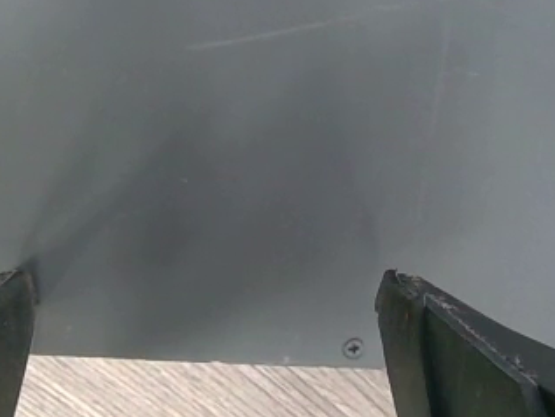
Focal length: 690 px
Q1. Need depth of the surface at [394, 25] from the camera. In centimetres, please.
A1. about 15.0 cm

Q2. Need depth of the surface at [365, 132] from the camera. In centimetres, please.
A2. about 15.6 cm

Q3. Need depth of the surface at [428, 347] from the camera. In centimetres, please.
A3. about 12.7 cm

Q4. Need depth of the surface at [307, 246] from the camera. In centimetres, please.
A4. about 16.0 cm

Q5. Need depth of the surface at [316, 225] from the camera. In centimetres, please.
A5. about 15.9 cm

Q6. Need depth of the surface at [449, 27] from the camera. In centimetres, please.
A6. about 15.3 cm

